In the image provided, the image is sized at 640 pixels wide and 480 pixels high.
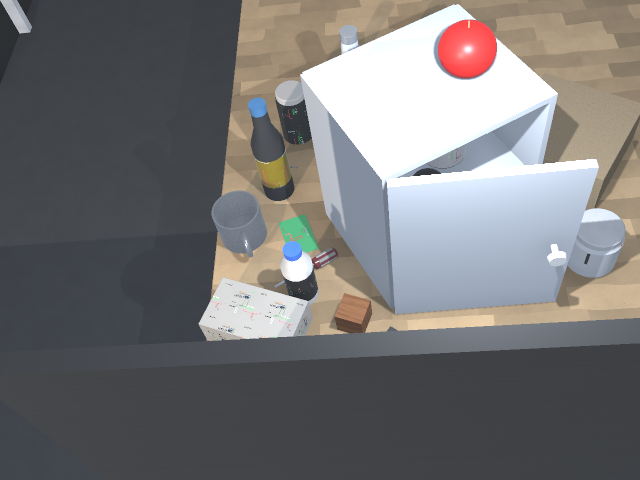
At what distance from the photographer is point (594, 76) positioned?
4.687ft

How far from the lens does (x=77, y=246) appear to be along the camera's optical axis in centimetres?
213.1

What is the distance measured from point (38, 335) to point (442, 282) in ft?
4.404

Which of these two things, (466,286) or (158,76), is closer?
(466,286)

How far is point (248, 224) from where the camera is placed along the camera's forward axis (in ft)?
4.004

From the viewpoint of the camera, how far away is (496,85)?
38.04 inches

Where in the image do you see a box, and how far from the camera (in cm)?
(253, 313), 113.6 cm

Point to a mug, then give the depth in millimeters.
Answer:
(237, 215), 1321 millimeters

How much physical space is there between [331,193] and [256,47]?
58.2cm

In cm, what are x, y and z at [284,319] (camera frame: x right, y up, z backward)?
(-5.8, -12.9, -112.3)

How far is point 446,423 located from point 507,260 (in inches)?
18.36

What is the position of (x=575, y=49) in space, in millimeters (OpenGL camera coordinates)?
(548, 409, -1480)

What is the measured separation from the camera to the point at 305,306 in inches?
44.57

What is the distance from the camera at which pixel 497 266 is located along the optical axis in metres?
1.052

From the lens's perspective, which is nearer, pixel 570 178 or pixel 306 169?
pixel 570 178

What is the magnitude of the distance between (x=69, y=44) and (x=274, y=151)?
183.8 cm

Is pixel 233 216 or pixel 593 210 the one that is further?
pixel 233 216

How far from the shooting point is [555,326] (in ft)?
1.658

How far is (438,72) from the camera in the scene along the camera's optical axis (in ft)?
3.264
